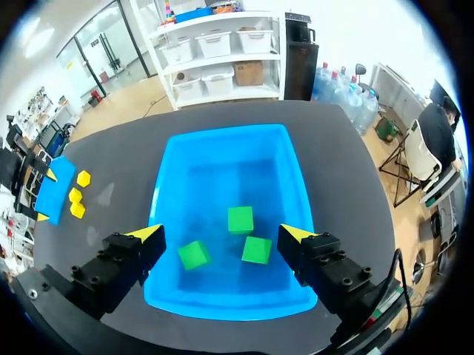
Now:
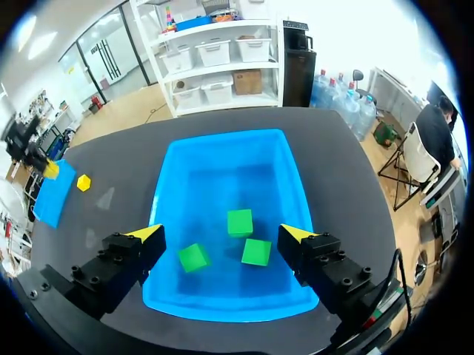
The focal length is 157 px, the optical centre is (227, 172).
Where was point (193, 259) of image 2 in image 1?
[194, 257]
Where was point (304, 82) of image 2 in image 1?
[306, 74]
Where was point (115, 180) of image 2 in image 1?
[115, 176]
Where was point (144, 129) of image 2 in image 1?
[144, 122]
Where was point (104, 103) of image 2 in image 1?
[103, 96]
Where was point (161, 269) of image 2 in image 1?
[162, 267]
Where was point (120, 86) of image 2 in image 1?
[119, 79]
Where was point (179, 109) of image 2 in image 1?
[179, 100]
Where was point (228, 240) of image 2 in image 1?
[229, 237]
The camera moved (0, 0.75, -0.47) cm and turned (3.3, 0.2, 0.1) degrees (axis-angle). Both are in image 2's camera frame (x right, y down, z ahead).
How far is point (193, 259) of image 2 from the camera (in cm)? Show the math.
In image 1: (194, 257)
Lens distortion: too large to triangulate
Depth ~ 16.0 cm
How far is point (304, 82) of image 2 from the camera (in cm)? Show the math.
In image 1: (306, 74)
Lens distortion: too large to triangulate
Depth ~ 121.0 cm
